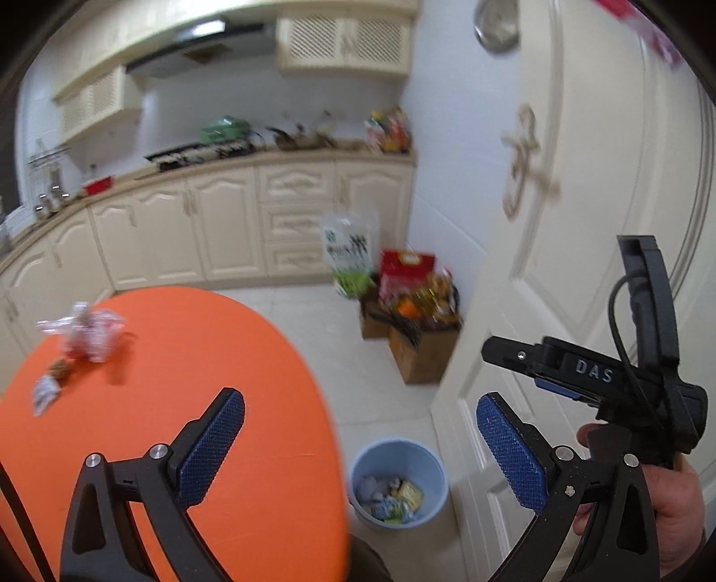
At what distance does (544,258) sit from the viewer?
467 millimetres

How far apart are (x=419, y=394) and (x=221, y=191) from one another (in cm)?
146.3

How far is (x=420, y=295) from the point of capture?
1147 mm

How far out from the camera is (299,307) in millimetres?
1555

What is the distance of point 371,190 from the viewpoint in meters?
1.506

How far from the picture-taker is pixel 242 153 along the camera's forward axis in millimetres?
1367

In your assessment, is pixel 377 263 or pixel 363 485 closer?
pixel 363 485

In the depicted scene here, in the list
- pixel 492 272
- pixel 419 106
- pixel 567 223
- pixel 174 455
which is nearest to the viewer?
pixel 174 455

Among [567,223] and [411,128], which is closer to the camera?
[567,223]

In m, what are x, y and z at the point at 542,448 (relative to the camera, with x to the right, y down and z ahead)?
(0.061, 0.047, 0.071)

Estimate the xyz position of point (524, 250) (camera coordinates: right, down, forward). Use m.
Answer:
(0.352, -0.120, 0.524)

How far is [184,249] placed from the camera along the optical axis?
5.037 ft

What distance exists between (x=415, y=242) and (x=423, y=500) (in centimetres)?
127.8

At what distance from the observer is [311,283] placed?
1.760 meters

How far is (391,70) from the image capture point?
1.267 meters

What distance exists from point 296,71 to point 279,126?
44.9cm

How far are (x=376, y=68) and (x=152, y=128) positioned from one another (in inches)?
66.51

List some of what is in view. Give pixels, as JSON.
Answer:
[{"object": "orange table", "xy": [188, 403]}]
